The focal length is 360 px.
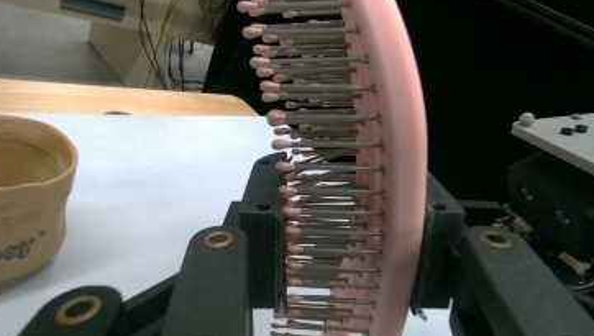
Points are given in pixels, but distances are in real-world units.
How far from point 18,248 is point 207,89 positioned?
1400 millimetres

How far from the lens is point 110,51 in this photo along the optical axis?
1737 mm

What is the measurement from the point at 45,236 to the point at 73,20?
226.6cm

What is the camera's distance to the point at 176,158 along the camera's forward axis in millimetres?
386

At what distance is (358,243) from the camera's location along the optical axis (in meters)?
0.087

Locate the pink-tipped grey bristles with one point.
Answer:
[310, 181]

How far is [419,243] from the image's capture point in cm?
7.7

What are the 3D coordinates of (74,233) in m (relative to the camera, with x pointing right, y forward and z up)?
(-0.162, 0.258, -0.048)

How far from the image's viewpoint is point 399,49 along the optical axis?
7.0cm

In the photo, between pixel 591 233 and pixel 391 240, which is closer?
pixel 391 240

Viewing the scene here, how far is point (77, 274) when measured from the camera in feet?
0.772

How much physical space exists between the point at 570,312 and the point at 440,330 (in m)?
0.345

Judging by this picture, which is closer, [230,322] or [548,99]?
[230,322]

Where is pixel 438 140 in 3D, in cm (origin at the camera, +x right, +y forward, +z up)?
(44.3, 110.7, 8.7)

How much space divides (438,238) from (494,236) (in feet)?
0.036

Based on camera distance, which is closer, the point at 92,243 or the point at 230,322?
the point at 230,322

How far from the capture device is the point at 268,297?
0.084 m

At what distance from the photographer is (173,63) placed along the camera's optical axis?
5.657ft
